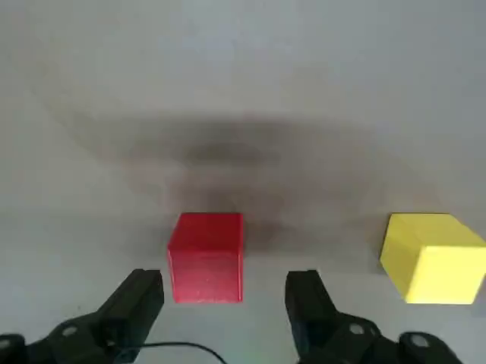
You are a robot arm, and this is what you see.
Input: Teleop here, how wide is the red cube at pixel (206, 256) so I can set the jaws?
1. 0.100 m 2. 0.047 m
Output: 2
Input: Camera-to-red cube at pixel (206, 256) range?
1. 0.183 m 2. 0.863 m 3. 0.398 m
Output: 1
